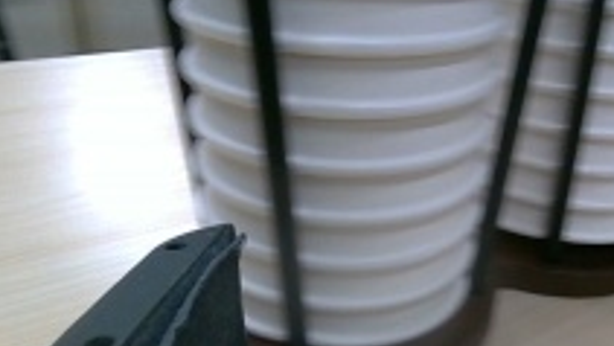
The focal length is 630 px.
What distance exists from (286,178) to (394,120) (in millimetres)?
29

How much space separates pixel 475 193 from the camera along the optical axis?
179 mm

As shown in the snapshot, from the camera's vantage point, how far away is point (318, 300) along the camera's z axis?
0.559 feet

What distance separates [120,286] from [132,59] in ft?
1.417

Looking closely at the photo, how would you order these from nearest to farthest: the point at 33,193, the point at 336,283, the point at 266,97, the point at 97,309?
the point at 97,309, the point at 266,97, the point at 336,283, the point at 33,193

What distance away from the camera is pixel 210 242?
0.094 metres

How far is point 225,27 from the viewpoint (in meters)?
0.149

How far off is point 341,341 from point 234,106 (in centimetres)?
7.1

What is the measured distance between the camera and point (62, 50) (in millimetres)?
1460

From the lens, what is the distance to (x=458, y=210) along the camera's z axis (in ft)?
0.566

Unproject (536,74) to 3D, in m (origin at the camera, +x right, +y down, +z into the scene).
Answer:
(0.076, -0.033, 0.202)

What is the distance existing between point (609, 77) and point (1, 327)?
0.684 feet

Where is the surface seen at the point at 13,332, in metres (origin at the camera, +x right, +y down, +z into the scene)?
(-0.090, 0.050, 0.207)

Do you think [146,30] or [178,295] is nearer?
[178,295]

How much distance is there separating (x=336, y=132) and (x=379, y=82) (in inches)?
0.62

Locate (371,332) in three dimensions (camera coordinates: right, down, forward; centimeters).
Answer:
(1.8, 4.5, 17.5)

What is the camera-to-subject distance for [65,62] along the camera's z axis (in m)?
0.480

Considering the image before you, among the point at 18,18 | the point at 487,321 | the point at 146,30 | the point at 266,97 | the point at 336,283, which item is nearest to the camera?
the point at 266,97

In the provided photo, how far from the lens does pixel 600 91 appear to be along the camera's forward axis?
194 millimetres

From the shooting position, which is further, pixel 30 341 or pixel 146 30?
pixel 146 30

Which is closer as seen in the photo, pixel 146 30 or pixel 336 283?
pixel 336 283

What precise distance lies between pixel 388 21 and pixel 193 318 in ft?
0.271

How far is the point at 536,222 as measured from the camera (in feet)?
0.716
